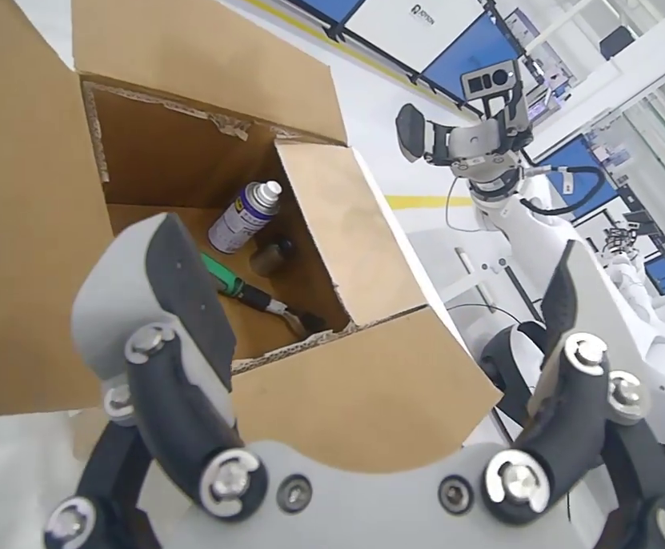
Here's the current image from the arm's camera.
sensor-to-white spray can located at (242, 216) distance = 42.4 cm
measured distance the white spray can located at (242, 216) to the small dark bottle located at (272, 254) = 6.8 cm
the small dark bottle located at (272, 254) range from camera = 47.3 cm
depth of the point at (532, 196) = 44.1 cm
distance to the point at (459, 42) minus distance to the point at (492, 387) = 340.1 cm
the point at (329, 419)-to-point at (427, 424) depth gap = 4.1 cm
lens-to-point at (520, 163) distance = 40.5 cm
